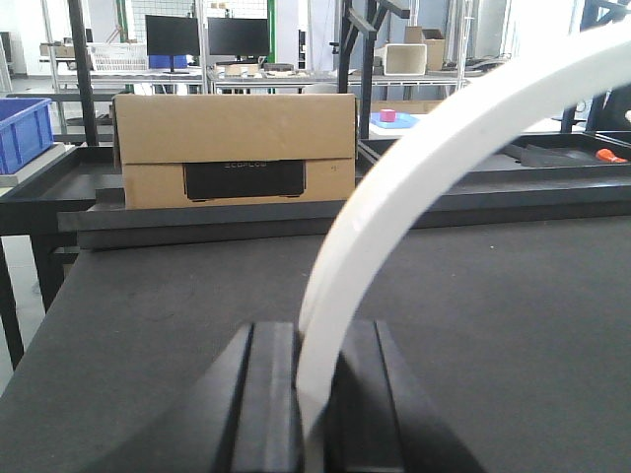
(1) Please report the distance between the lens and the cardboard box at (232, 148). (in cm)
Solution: 93.0
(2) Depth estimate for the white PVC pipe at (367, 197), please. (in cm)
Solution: 8.5
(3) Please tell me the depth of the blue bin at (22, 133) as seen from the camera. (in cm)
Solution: 145.3
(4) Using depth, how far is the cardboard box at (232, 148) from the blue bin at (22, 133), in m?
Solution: 0.883
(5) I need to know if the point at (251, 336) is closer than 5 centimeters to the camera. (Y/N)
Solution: N.
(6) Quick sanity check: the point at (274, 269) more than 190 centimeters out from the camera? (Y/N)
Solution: N.
